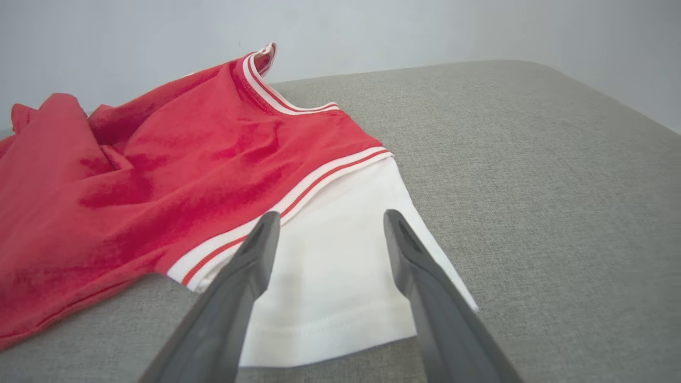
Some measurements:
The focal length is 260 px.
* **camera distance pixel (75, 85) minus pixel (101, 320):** 39 centimeters
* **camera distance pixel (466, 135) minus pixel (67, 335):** 9 centimeters
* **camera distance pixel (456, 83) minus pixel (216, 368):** 25 centimeters
